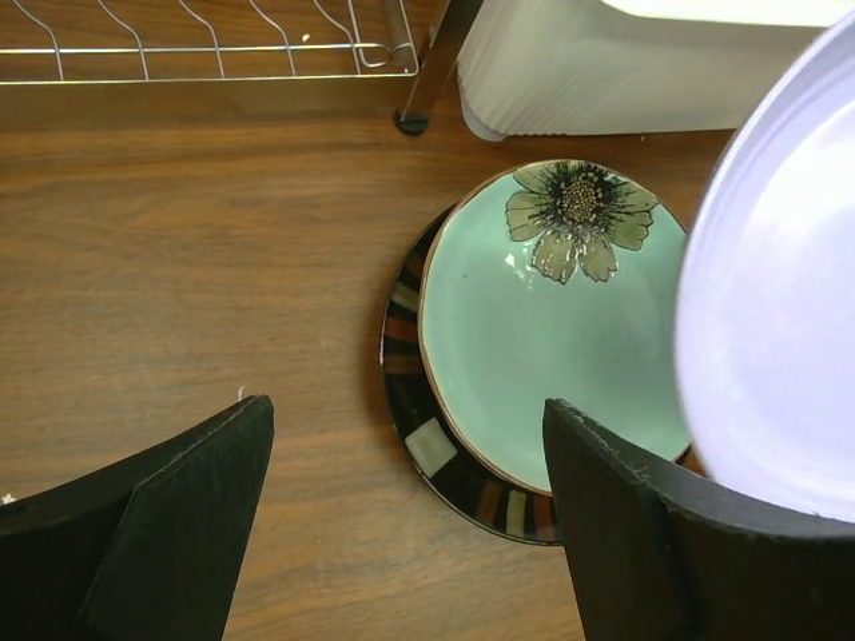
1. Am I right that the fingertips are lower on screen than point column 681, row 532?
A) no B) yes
A) no
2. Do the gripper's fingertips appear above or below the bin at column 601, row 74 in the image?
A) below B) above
A) below
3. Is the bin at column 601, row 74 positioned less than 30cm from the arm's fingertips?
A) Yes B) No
A) Yes
